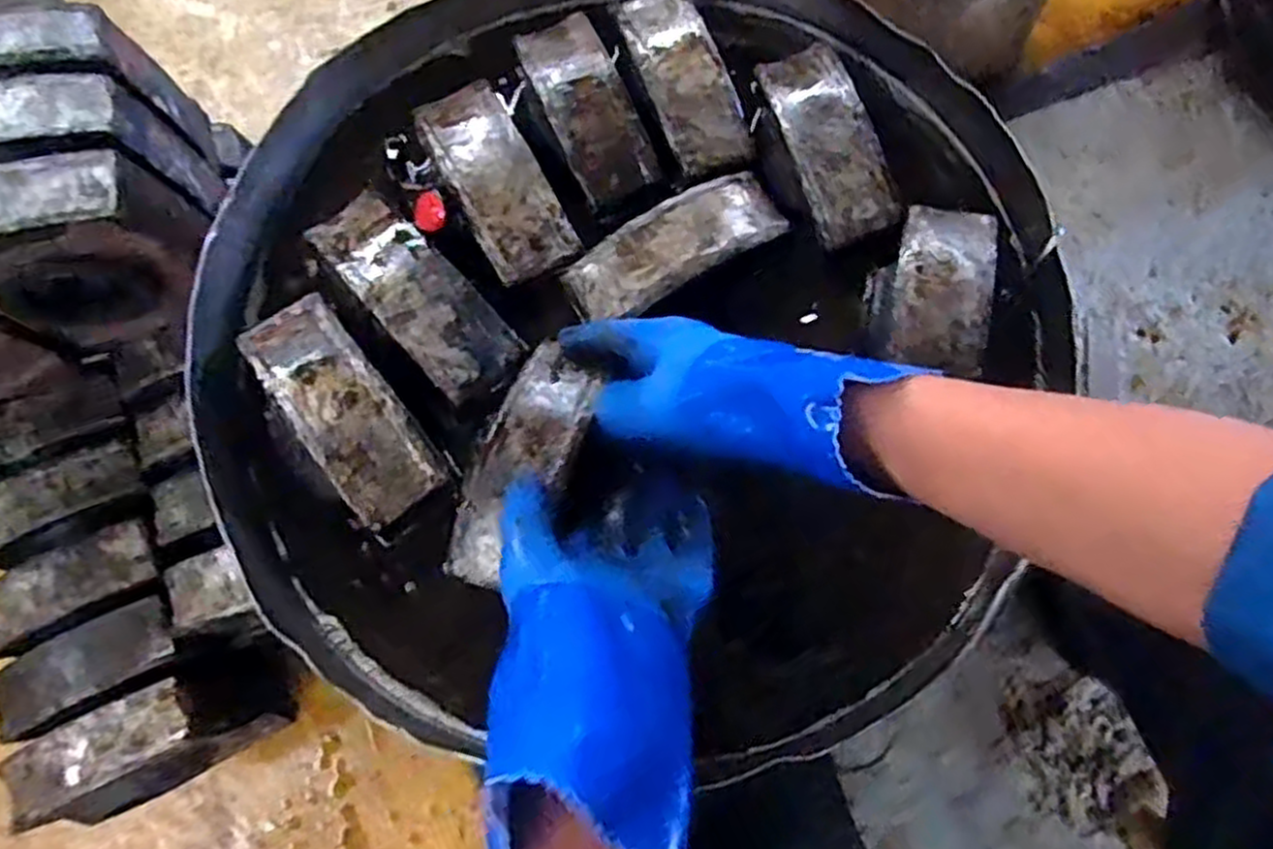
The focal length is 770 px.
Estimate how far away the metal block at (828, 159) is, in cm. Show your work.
Opposite edges: (797, 53), (862, 239)
Actual span ≈ 14.2 cm
Span in the image = √((862 − 797)² + (239 − 53)²) = 197 px
Depth = focal length × actual span / span in the image = 770 × 14.2 / 197 = 55.5 cm
